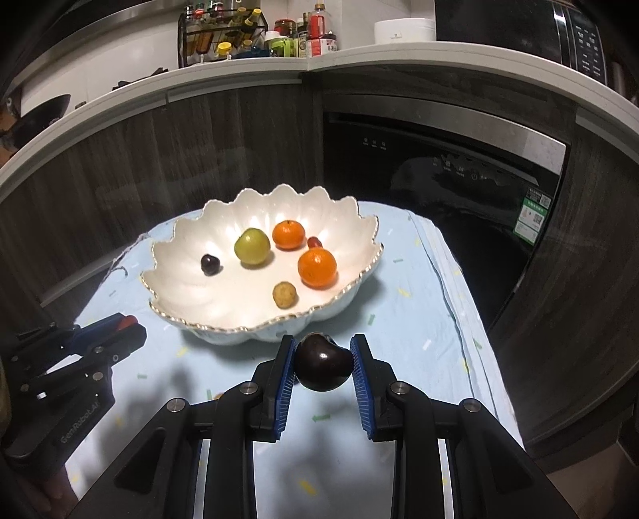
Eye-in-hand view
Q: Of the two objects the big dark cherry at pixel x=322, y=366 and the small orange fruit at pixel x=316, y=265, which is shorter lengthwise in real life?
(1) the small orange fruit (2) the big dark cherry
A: 2
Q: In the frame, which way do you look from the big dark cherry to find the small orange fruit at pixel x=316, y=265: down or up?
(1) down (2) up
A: 2
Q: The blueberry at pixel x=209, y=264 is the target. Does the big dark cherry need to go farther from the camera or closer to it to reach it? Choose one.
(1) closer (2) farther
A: 2
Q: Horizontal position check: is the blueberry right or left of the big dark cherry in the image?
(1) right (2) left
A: 2
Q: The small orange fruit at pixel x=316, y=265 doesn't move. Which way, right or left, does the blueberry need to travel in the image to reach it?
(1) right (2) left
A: 1
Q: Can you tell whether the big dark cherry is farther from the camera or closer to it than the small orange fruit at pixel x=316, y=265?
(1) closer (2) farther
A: 1
